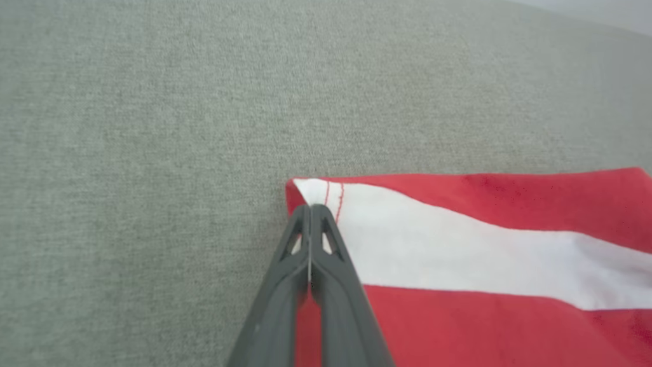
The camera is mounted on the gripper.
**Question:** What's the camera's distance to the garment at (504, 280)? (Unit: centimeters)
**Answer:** 13.4 centimeters

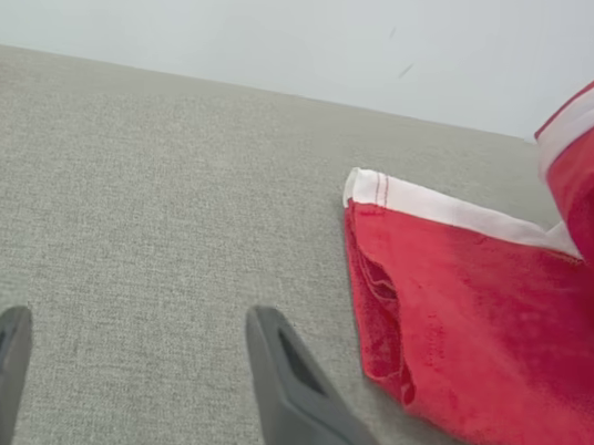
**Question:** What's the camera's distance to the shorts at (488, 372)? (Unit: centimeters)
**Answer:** 23.9 centimeters

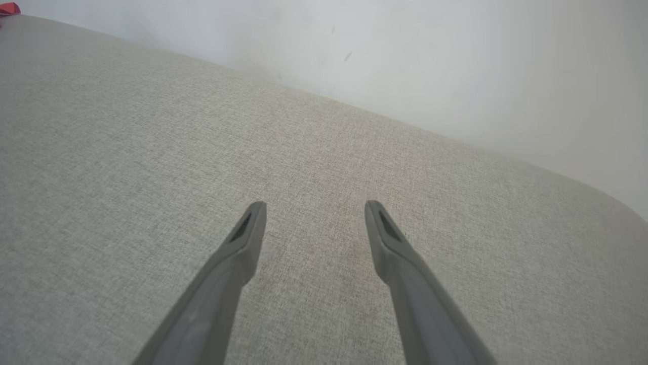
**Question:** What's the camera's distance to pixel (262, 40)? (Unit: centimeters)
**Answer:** 42.0 centimeters

